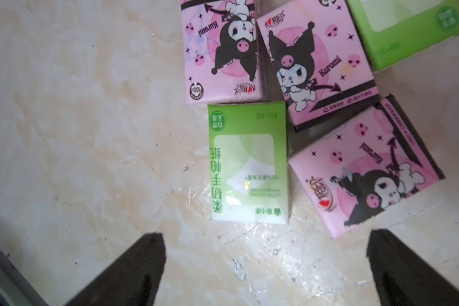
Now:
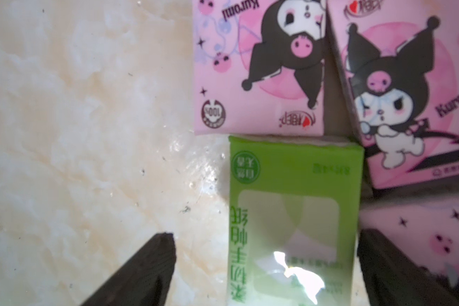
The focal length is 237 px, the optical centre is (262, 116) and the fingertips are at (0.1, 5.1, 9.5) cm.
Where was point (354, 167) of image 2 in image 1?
[280, 112]
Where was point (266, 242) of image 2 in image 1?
[232, 167]
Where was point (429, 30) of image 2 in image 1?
[309, 29]
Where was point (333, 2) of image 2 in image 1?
[259, 20]
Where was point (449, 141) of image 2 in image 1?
[329, 90]
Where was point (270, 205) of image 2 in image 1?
[233, 142]
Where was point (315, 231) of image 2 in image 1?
[261, 156]
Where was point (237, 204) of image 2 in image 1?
[213, 145]
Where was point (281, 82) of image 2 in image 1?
[233, 67]
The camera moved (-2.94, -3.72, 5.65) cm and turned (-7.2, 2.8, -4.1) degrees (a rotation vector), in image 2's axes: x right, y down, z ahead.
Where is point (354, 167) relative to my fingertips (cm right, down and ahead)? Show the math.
In image 1: (280, 112)
Lens distortion: small
With the camera's turn undone = (280, 112) rotated by (7.2, -2.8, 4.1) degrees = (270, 83)
Shift in x = 270 − 354 = -84 px
Pixels from centre = 270 − 262 = 8 px
Depth = (focal length × move right − pixels from centre × move ahead) ÷ shift = (237 × (-2.94) − 8 × 5.65) ÷ (-84) = (-696.78 − 45.2) ÷ (-84) = -741.98 ÷ (-84) = 8.8 cm
Right of the camera ≈ 3.5 cm
Down from the camera ≈ 1.7 cm
Offset = (right, down, depth) − fingertips = (3.5, 1.7, 8.8) − (0.1, 5.1, 9.5) = (3.4, -3.4, -0.7) cm
Is that point where the fingertips would close? no
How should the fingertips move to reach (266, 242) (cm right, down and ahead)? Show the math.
In image 1: (232, 167)
Lens distortion: small
With the camera's turn undone = (232, 167) rotated by (7.2, -2.8, 4.1) degrees = (218, 134)
Shift in y = 134 − 242 = -108 px
Pixels from centre = 134 − 116 = 18 px
Depth = (focal length × move down − pixels from centre × move ahead) ÷ shift = (237 × (-3.72) − 18 × 5.65) ÷ (-108) = (-881.64 − 101.7) ÷ (-108) = -983.34 ÷ (-108) = 9.1 cm
Right of the camera ≈ 0.2 cm
Down from the camera ≈ 4.5 cm
Offset = (right, down, depth) − fingertips = (0.2, 4.5, 9.1) − (0.1, 5.1, 9.5) = (0.1, -0.6, -0.4) cm
Is that point where the fingertips would close? yes
